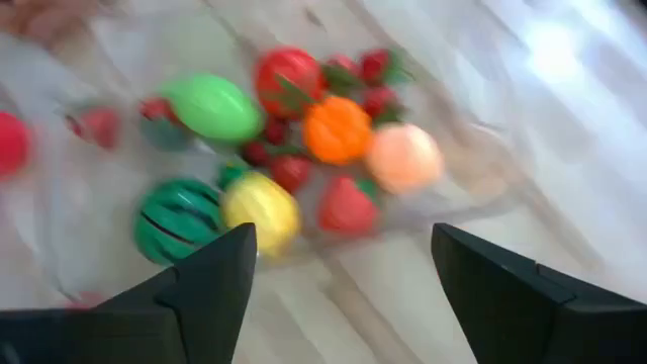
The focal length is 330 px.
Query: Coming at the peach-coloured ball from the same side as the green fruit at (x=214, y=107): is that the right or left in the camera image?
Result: left
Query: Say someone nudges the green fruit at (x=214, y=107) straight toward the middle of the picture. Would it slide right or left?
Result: right
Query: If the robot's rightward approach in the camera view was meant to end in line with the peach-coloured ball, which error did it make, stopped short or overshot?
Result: stopped short
